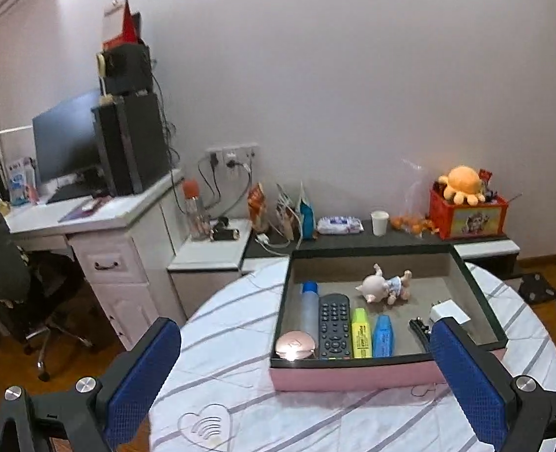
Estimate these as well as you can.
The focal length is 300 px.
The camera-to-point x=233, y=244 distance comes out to 1.213 meters.
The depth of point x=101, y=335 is 1.362 meters.
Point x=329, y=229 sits 1.278 meters from the camera.
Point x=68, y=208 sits 1.065 meters from the camera.
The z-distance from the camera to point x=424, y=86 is 1.074 meters.
